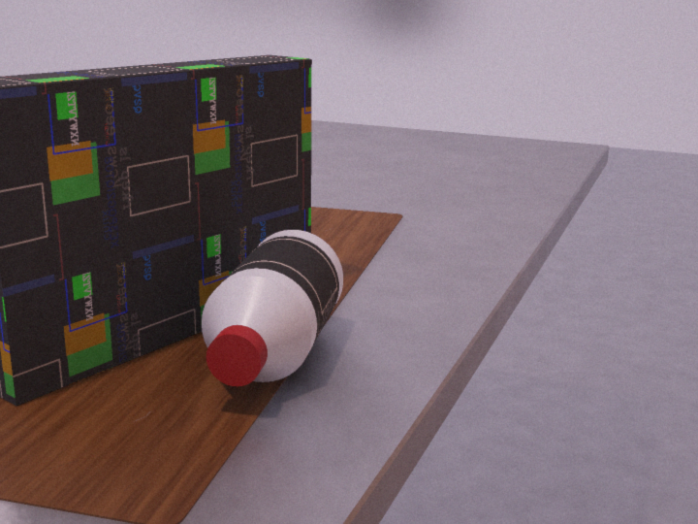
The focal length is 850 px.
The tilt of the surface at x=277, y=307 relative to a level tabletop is 51°.
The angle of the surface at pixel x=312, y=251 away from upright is 57°.
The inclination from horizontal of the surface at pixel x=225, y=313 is 50°.
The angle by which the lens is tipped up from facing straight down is 72°.
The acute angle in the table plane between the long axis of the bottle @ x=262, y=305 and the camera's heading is 10°.
